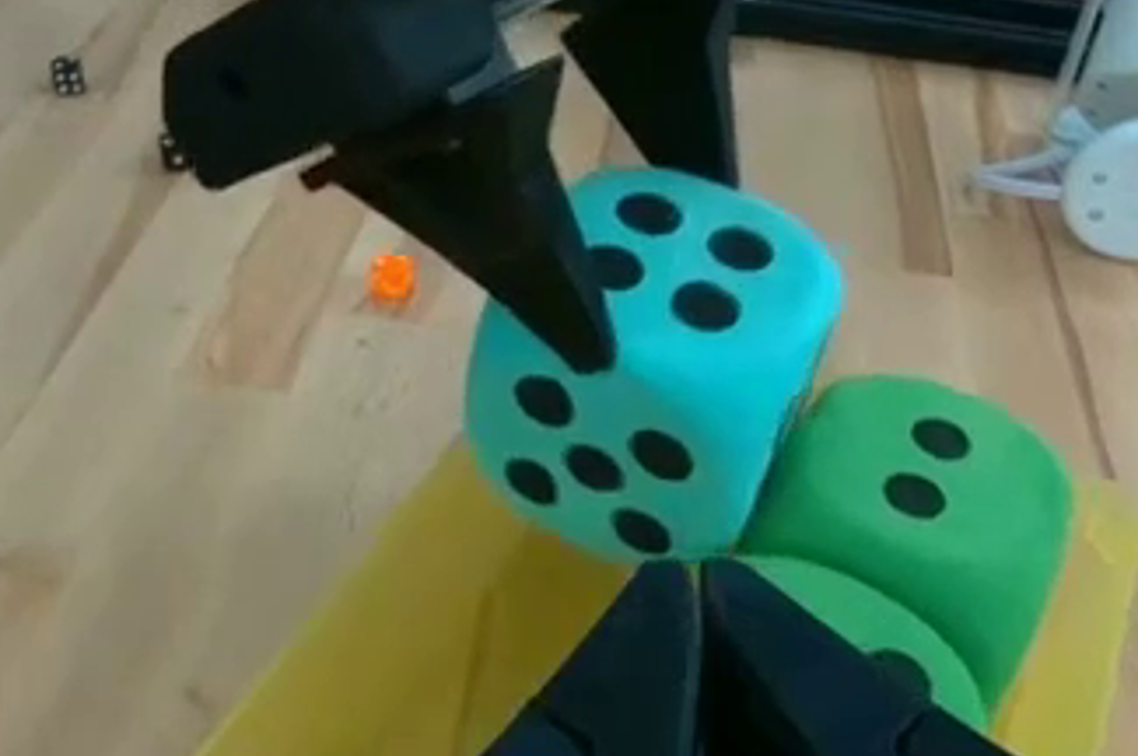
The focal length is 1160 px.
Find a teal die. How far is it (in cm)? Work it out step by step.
Pixel: (628, 449)
Edge pixels: (560, 533), (721, 187)
Span in the image = √((721 − 560)² + (533 − 187)²) = 382 px
Actual span ≈ 10.2 cm
Distance from the camera = focal length × actual span / span in the image = 1160 × 10.2 / 382 = 31.0 cm
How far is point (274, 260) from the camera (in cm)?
47.8
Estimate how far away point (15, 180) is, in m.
0.500
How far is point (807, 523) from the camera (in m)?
0.296
